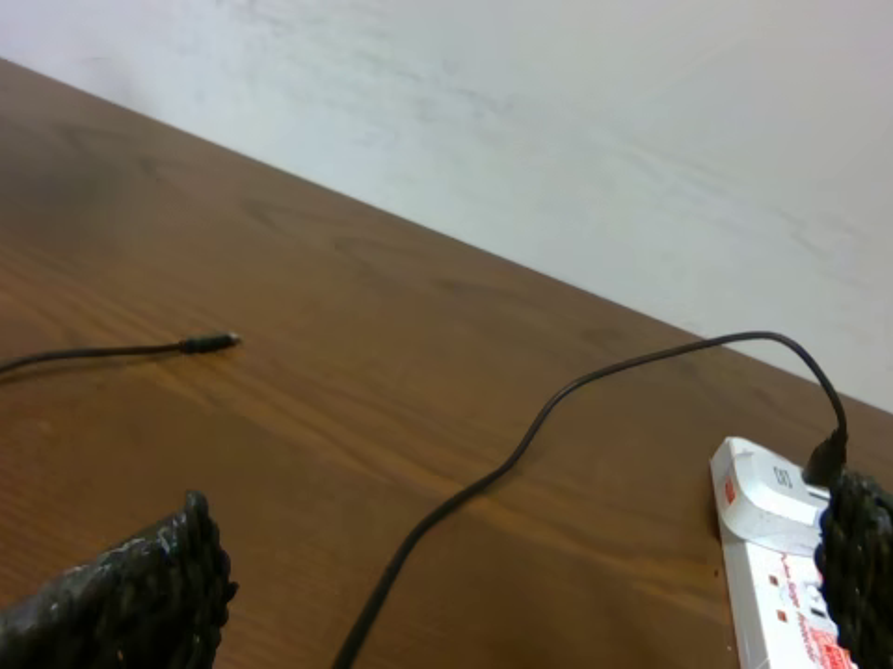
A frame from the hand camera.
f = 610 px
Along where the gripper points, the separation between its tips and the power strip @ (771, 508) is 18 centimeters.
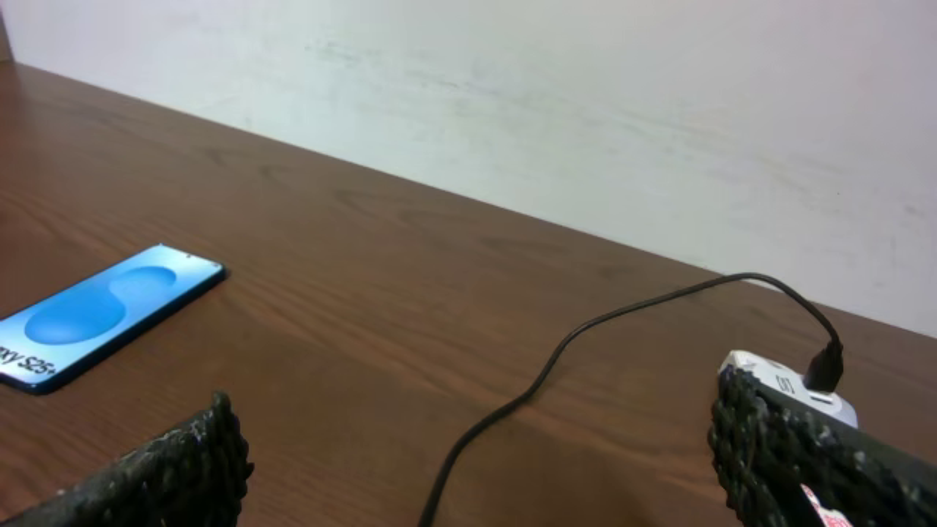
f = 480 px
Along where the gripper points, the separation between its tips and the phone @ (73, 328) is 19 centimeters.
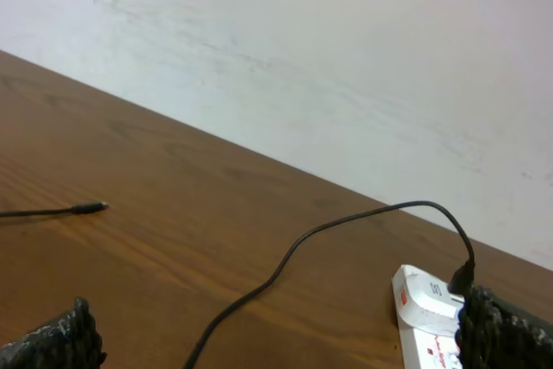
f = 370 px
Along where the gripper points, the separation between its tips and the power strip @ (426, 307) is 18 centimeters.
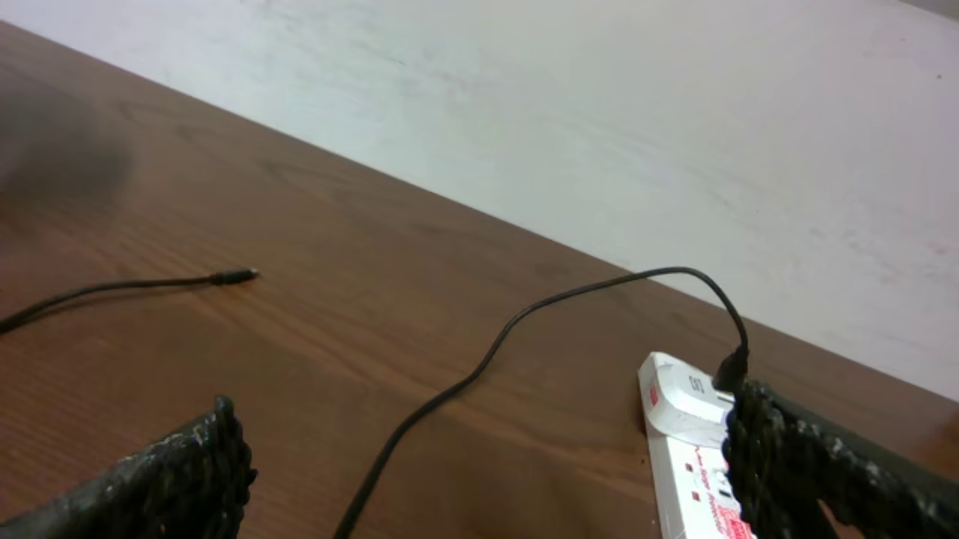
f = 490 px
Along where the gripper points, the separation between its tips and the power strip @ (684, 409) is 18 centimeters.
